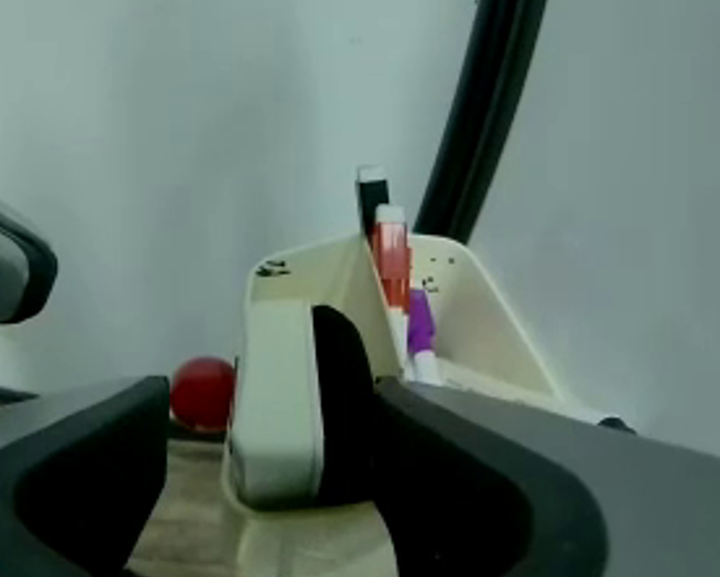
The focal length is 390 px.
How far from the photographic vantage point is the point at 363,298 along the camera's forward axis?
182mm

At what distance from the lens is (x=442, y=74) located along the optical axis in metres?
0.573

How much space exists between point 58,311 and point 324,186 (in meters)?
0.623

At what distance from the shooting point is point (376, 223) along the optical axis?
180 mm

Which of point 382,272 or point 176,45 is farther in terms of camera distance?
point 176,45

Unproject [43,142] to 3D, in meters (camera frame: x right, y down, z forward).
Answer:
(-0.519, -0.218, 0.484)

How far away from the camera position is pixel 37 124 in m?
0.463

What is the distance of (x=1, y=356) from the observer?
74.8 cm

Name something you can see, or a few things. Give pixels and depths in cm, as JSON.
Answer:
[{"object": "eraser", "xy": [277, 403], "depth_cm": 9.3}, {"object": "cream marker tray", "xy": [502, 319], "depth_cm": 17.2}]

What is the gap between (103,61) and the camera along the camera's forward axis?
0.436 m

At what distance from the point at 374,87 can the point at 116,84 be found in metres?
0.409

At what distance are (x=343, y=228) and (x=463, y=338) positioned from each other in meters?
0.531

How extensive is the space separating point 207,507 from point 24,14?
106.2 cm

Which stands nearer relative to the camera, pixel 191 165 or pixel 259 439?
pixel 259 439

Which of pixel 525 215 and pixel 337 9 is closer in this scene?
pixel 525 215

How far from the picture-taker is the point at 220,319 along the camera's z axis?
784mm

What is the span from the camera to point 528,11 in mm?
146

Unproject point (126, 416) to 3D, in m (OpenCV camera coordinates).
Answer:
(-0.047, 0.029, 0.075)
